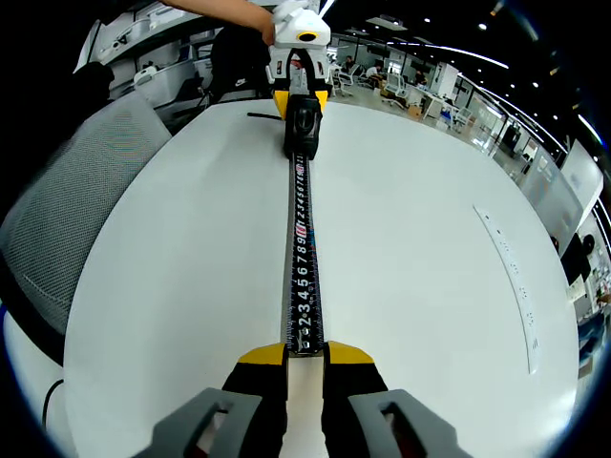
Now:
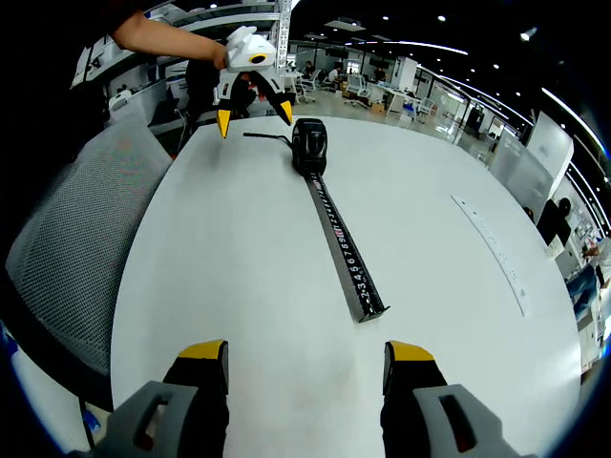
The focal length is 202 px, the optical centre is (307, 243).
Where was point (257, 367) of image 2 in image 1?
[167, 366]
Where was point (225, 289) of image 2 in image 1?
[162, 275]
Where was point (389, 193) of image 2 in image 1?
[392, 190]
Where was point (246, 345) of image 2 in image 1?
[163, 340]
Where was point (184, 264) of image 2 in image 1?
[139, 243]
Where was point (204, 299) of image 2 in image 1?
[143, 281]
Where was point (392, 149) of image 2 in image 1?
[411, 143]
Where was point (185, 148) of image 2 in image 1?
[189, 125]
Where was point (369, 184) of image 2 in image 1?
[369, 176]
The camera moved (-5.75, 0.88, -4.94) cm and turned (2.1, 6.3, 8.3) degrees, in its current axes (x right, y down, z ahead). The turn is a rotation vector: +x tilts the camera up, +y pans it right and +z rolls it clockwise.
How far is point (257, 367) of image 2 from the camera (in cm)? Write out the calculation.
In image 1: (167, 366)
Lens distortion: too large to triangulate
Depth by eye ≈ 13.4 cm
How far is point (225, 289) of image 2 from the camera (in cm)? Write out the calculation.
In image 1: (162, 275)
Lens distortion: too large to triangulate
Depth by eye ≈ 17.3 cm
